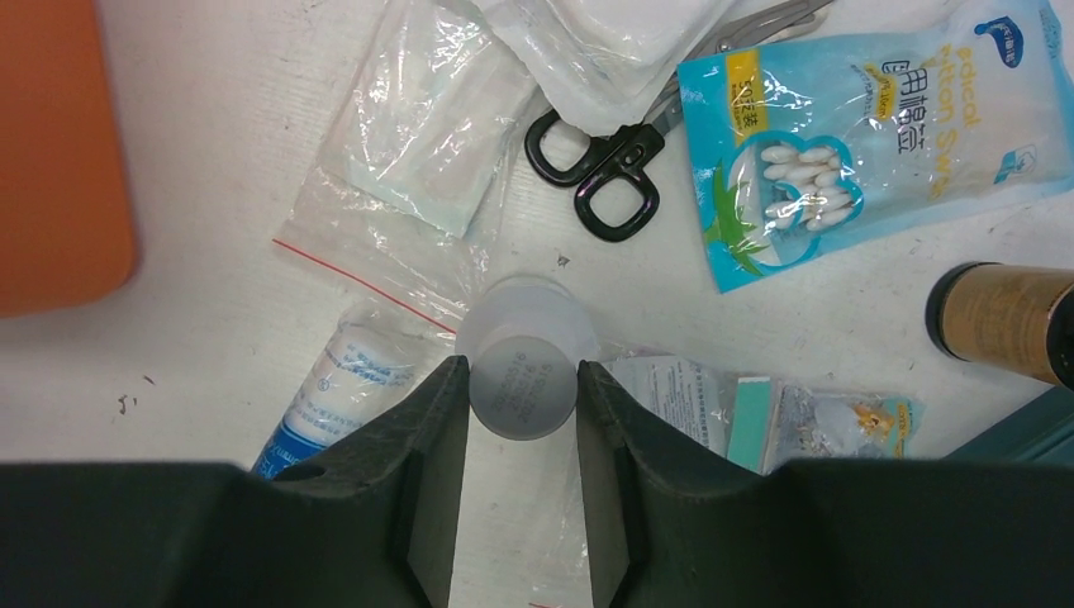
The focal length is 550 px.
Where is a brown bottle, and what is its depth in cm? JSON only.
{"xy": [1007, 322], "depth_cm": 20.4}
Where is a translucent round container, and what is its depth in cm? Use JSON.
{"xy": [526, 361], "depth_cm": 14.0}
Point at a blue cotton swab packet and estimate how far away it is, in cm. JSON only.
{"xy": [861, 128], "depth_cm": 20.9}
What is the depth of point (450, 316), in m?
0.235
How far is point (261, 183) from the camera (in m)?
0.227
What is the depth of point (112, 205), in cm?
20.8
